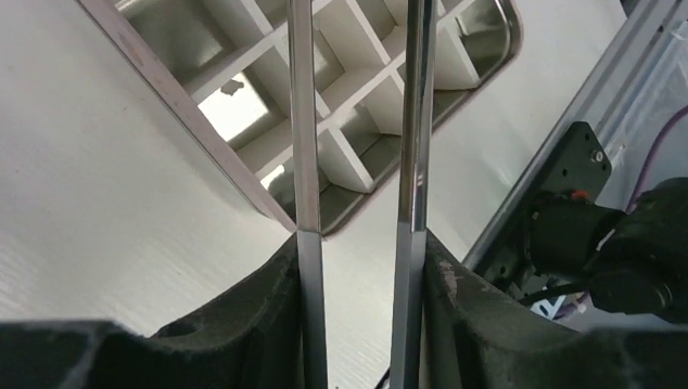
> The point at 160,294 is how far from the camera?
24.9 cm
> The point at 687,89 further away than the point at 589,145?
Yes
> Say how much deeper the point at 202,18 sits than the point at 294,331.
12.6 cm
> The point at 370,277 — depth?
31.3 cm
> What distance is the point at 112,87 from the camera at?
22.3 cm
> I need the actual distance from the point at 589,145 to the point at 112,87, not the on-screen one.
36.4 cm
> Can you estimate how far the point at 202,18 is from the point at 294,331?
18.2 cm
